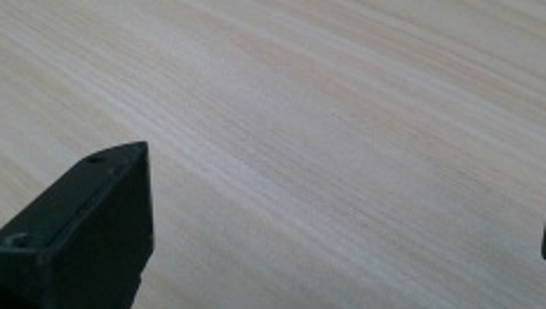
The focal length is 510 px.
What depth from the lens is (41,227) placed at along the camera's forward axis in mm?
67

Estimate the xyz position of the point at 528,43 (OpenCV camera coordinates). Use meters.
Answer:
(0.090, -0.039, 0.175)

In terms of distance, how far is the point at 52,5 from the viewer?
0.616ft

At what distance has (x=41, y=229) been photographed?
0.215ft

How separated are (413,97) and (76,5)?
0.409ft

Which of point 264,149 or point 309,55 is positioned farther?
point 309,55

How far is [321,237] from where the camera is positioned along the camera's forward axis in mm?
137

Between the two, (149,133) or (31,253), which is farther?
(149,133)

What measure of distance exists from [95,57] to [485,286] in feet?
0.456

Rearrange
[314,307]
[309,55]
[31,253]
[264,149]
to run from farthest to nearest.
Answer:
[309,55] → [264,149] → [314,307] → [31,253]

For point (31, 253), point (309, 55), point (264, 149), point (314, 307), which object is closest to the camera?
point (31, 253)

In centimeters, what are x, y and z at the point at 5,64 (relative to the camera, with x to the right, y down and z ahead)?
(-8.9, -3.0, 17.3)

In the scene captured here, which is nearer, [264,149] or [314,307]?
[314,307]

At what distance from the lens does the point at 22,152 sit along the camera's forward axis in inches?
6.06

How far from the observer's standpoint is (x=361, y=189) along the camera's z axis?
0.144 metres

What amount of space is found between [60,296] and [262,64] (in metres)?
0.119

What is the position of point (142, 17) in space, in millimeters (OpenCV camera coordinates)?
(-47, -49, 184)

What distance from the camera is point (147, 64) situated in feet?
0.563

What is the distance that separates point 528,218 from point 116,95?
128 millimetres

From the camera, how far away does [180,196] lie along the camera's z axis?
0.475ft

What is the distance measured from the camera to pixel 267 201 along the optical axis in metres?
0.143

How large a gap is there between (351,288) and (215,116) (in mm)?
66

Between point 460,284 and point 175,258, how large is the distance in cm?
7.3
